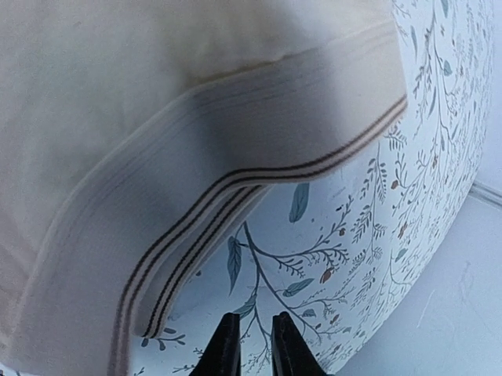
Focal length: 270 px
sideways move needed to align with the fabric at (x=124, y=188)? 35 millimeters to the left
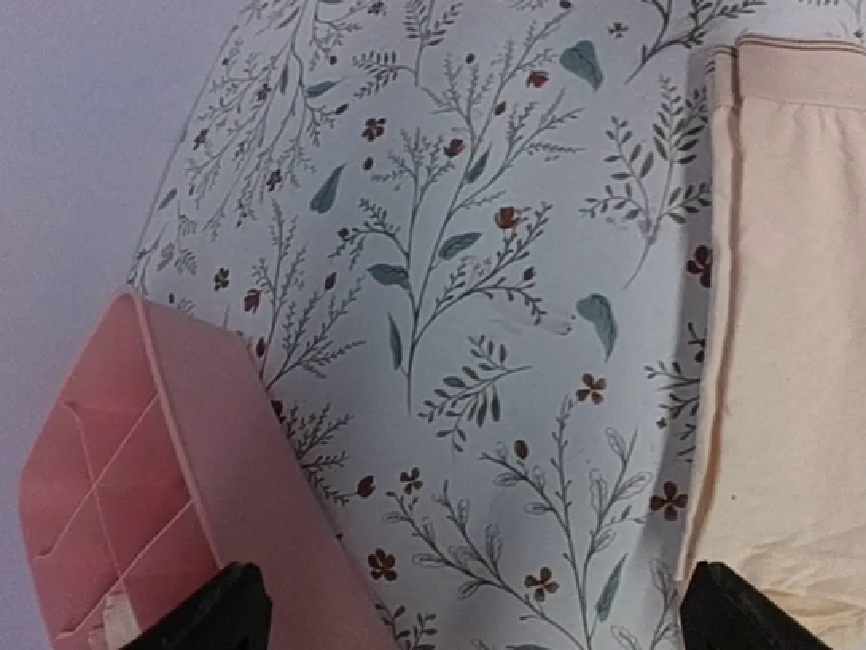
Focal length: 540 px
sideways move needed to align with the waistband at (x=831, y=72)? 145 millimeters to the right
